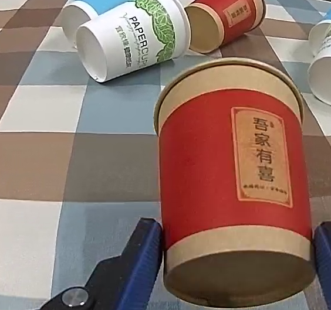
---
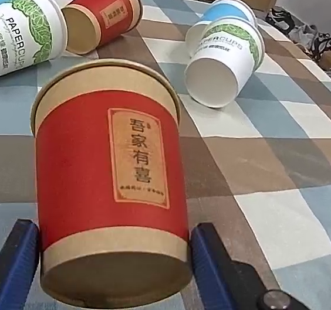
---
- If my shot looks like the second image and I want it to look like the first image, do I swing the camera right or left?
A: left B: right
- A
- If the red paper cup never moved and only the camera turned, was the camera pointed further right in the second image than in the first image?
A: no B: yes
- B
